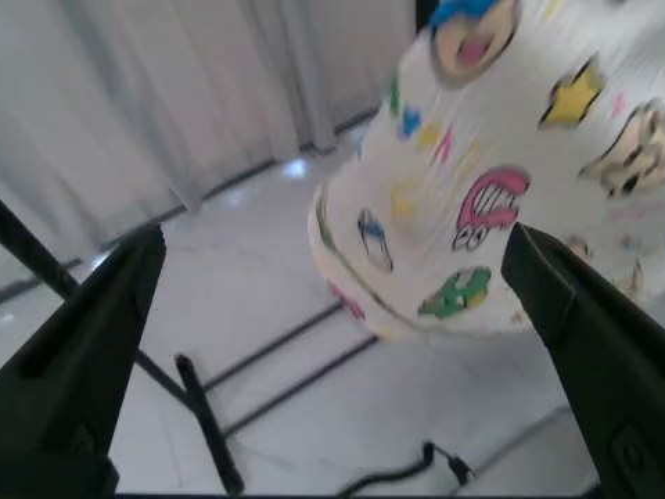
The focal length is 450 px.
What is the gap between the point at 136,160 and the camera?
1.458 m

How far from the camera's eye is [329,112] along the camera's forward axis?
1689 mm

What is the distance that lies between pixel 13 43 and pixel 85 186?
46.2 cm

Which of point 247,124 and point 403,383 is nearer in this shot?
point 403,383

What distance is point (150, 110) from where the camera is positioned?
4.551ft

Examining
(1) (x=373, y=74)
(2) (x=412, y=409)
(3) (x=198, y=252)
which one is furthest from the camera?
(1) (x=373, y=74)

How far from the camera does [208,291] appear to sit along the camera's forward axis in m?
1.363

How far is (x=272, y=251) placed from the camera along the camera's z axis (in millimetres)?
1426

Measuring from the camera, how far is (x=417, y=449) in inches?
38.72

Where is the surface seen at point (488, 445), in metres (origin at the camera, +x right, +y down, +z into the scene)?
(0.327, 0.415, 0.968)

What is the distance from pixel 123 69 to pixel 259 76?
1.411ft

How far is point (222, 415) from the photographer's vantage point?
43.26 inches

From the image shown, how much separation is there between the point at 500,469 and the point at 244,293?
84.5cm

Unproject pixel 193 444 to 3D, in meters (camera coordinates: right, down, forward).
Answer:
(-0.337, 0.471, 1.055)

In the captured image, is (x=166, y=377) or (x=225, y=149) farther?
(x=225, y=149)

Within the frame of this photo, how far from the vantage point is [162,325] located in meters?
1.308

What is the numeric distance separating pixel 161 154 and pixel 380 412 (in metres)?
1.060

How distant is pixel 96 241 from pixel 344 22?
1.139 metres

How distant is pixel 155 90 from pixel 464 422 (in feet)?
4.147

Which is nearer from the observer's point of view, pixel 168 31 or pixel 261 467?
pixel 261 467

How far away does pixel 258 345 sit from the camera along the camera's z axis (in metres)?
1.214

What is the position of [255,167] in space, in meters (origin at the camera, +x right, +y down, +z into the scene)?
(-0.291, -0.309, 1.672)

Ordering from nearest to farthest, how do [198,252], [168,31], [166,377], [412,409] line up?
[166,377], [412,409], [168,31], [198,252]
